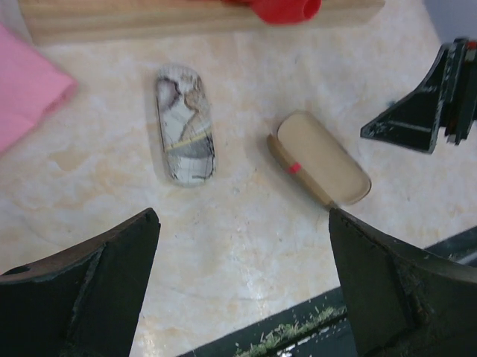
- Along the direction of approach, how far does the cloth at 35,88 lie ahead of the tips?
- approx. 18.7 centimetres
- Find the left/right offset of the cloth at 35,88 relative to the tips of the gripper.
- left: 22.3 centimetres
